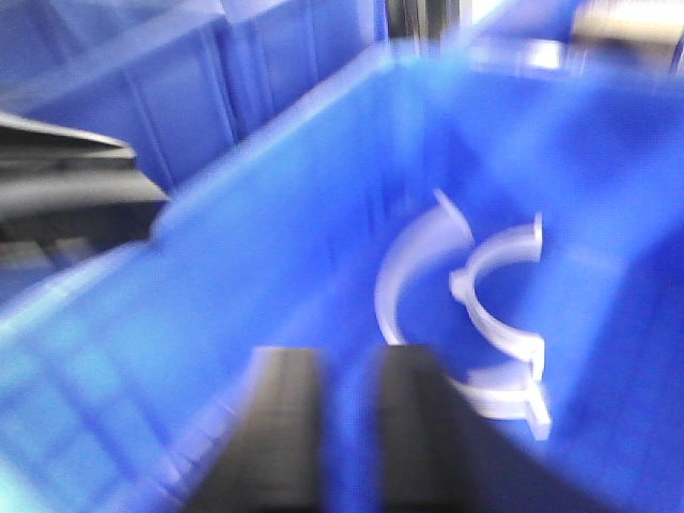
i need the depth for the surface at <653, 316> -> about 40.4 centimeters
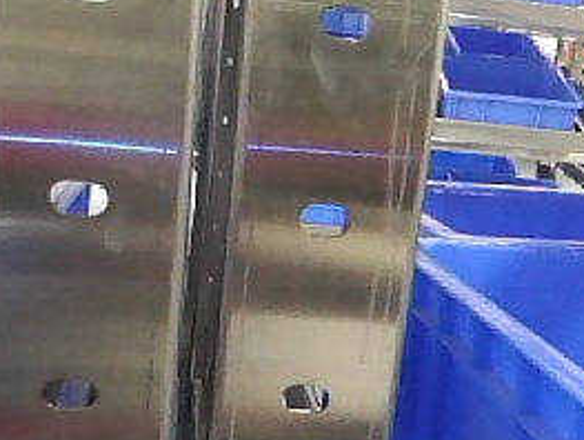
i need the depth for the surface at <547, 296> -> about 67.0 centimeters
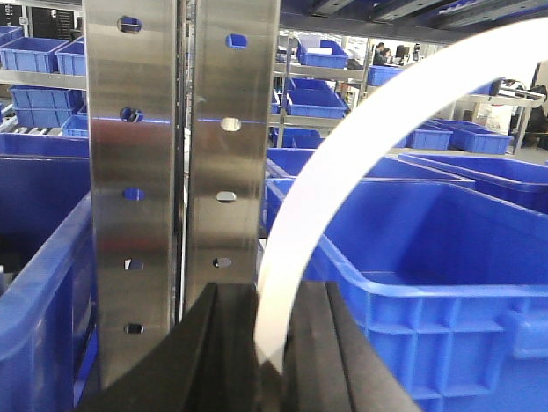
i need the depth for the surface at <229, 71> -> about 24.2 centimeters
